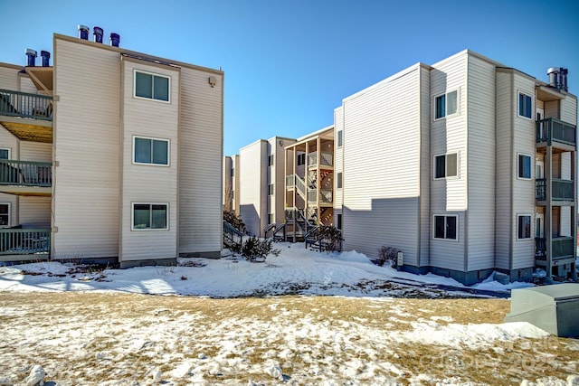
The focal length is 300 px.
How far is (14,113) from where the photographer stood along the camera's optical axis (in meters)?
12.6

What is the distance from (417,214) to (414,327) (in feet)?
32.0

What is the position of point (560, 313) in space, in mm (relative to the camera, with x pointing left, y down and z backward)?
(-5302, 2355, -5797)

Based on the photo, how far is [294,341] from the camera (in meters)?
5.55

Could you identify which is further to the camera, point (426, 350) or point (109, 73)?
point (109, 73)

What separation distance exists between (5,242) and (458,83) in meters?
21.3

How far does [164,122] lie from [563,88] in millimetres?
22617

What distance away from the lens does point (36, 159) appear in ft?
51.9

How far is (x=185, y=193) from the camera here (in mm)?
15727

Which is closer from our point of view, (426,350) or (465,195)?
(426,350)

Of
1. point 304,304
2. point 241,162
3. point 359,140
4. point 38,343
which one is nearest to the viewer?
point 38,343

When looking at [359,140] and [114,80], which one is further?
[359,140]

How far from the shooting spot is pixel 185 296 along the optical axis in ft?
31.4

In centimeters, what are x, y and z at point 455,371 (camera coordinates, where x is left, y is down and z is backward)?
(-254, 274, -454)

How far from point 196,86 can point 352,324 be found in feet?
47.4

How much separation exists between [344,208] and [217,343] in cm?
1590

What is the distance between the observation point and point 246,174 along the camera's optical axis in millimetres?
34531

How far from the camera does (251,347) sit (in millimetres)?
5230

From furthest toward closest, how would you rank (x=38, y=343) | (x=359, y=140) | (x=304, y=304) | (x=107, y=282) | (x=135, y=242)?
(x=359, y=140)
(x=135, y=242)
(x=107, y=282)
(x=304, y=304)
(x=38, y=343)

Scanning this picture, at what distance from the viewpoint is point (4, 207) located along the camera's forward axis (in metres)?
15.1

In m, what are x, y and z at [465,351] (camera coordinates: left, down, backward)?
(-3.11, 2.80, -5.23)

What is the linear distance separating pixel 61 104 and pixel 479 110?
63.5ft

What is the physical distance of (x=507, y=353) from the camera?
513 centimetres
